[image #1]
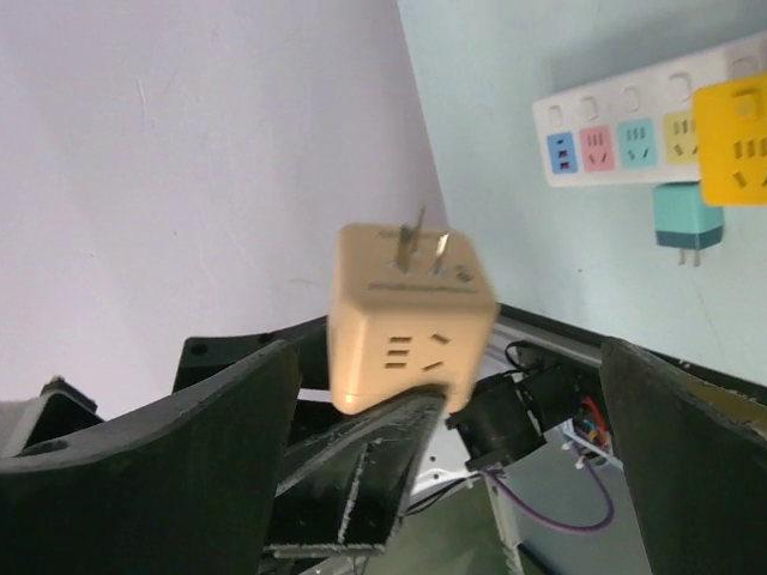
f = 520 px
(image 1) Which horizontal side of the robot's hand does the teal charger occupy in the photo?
right
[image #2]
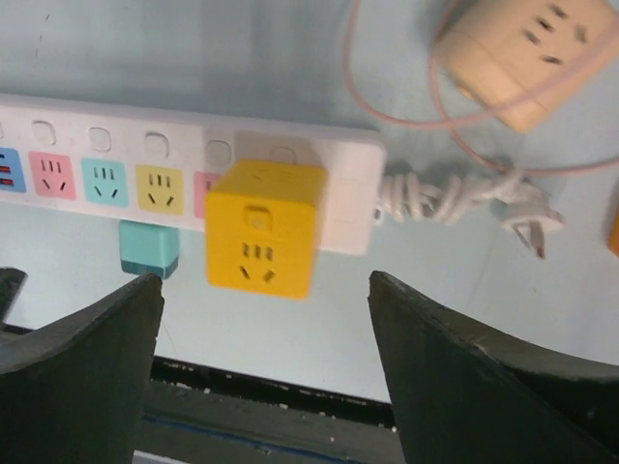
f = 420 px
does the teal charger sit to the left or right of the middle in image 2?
left
